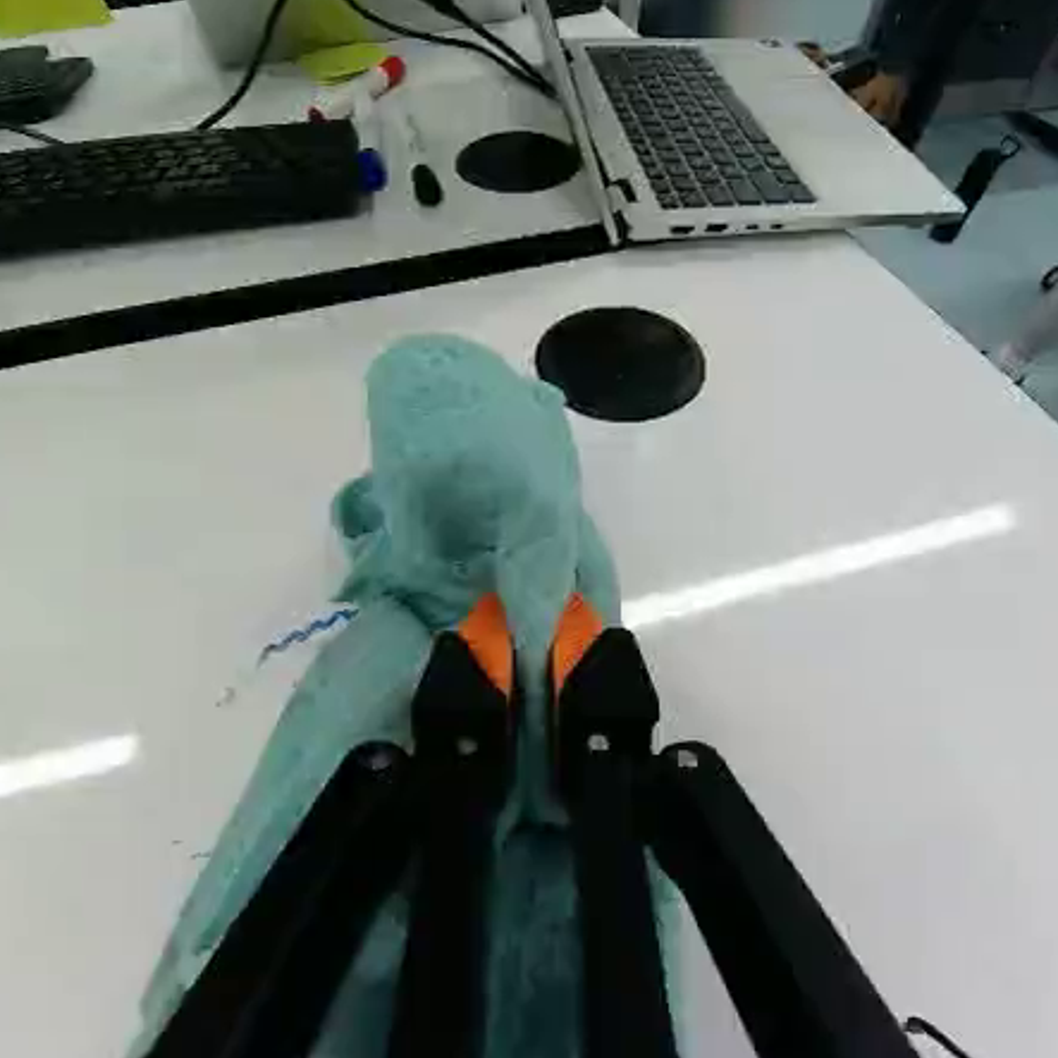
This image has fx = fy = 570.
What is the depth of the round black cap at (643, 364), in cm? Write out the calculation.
Real span ≈ 8.9 cm
Endpoints: (536, 364), (705, 364)
Span in the image = 705 - 536 = 169 px
Depth = focal length * real span / span in the image = 570 * 8.9 / 169 = 30.0 cm
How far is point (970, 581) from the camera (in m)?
0.228
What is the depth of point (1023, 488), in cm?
25.4
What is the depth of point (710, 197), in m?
0.358
